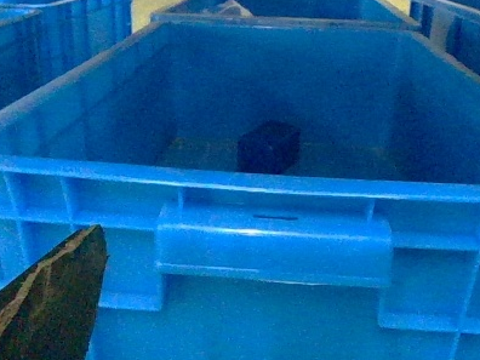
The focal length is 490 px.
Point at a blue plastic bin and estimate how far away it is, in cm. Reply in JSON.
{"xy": [273, 5], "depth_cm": 99.4}
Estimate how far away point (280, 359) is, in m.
0.26
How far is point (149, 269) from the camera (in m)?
0.24
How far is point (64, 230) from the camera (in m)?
0.23
